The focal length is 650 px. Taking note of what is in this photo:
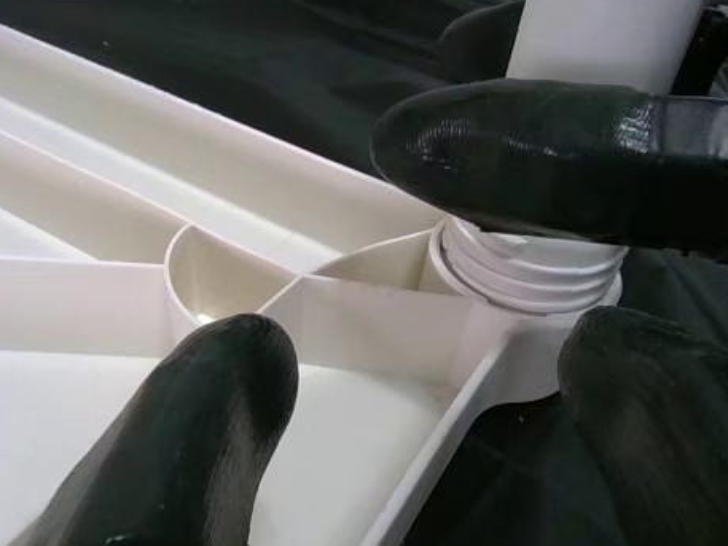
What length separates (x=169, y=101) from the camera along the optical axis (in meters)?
0.21

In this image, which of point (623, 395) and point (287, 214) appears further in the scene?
point (287, 214)

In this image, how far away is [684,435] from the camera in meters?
0.07

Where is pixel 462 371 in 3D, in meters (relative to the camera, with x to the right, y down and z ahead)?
(0.026, 0.026, 0.168)

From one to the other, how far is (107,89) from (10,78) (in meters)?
0.05

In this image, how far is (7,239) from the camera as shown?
0.648 feet

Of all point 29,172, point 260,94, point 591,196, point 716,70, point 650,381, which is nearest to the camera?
point 650,381

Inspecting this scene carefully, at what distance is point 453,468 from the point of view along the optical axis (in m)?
0.18

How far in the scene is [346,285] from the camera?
0.16m

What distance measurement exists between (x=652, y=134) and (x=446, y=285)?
0.07 meters

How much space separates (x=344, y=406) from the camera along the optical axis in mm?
165

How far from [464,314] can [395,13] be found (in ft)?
1.23

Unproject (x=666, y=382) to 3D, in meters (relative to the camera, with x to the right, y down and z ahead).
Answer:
(0.034, 0.012, 0.071)

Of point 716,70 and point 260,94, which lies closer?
point 716,70

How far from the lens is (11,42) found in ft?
0.74

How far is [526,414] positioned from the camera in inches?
7.59

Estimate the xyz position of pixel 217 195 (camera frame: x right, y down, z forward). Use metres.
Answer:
(-0.048, -0.026, 0.215)

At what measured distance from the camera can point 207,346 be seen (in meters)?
0.08

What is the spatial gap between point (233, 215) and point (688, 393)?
0.17m

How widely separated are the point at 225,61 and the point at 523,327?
26.7cm

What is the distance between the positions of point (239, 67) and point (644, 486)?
1.087ft

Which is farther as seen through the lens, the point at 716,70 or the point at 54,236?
the point at 54,236

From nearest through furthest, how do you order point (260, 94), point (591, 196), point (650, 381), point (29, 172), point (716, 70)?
point (650, 381) → point (591, 196) → point (716, 70) → point (29, 172) → point (260, 94)
